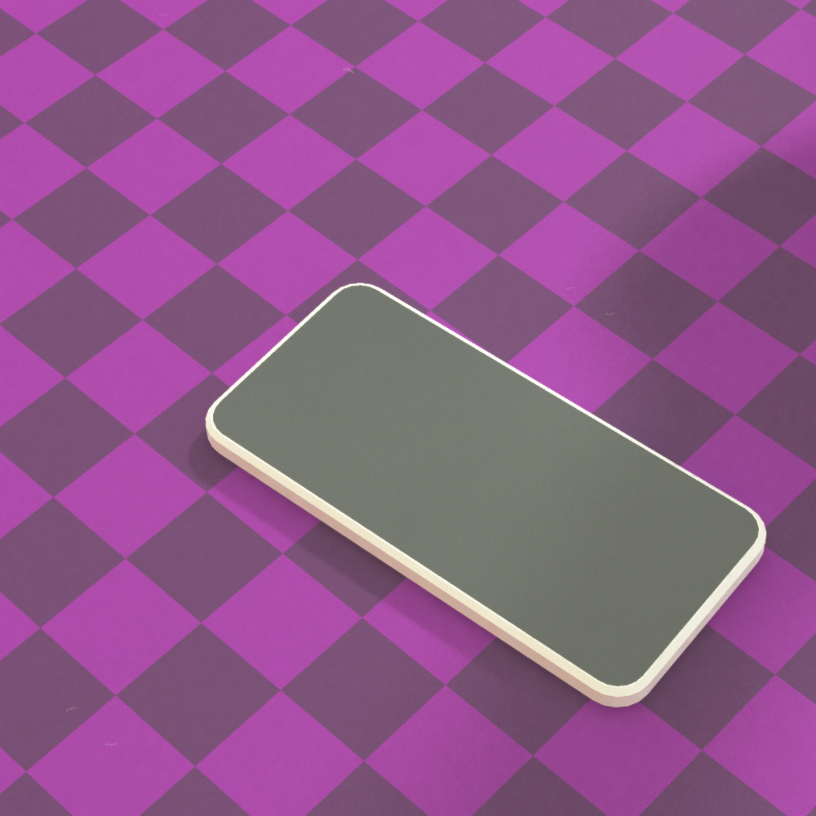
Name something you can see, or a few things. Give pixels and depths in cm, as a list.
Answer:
- phone (490, 491): 54.2 cm

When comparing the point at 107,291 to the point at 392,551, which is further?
the point at 107,291

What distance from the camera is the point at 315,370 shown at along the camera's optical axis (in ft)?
1.87

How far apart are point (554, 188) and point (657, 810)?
0.674ft

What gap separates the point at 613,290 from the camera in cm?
59.5

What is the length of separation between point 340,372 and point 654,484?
0.299ft

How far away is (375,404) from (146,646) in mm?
91

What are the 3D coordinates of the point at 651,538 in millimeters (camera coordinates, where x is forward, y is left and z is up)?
(532, -62, -33)

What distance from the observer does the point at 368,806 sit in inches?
19.54

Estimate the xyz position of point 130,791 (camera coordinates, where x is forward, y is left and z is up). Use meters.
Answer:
(0.500, 0.067, -0.092)

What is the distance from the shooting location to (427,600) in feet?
1.75

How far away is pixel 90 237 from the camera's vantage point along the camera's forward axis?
0.61m

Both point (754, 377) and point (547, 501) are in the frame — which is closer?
point (547, 501)

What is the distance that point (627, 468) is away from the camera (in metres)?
0.55

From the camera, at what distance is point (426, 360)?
1.871ft

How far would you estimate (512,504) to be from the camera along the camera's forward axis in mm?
540

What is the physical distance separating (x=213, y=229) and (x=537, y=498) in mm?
139

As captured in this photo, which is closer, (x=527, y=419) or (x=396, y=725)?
(x=396, y=725)
